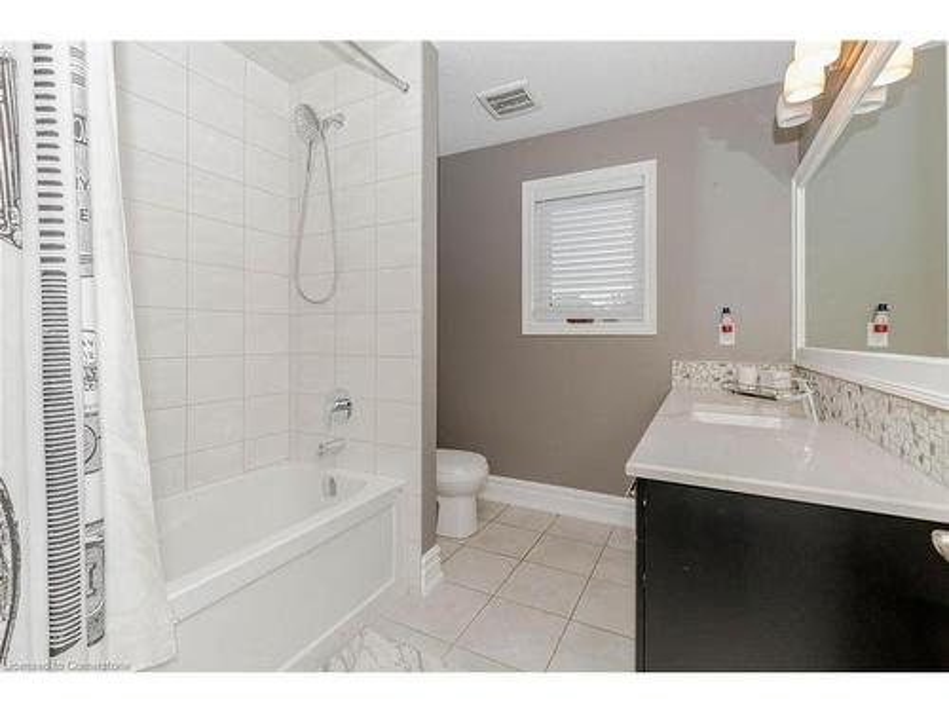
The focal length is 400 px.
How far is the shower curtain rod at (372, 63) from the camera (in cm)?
159.3
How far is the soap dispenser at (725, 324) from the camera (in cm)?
199.7
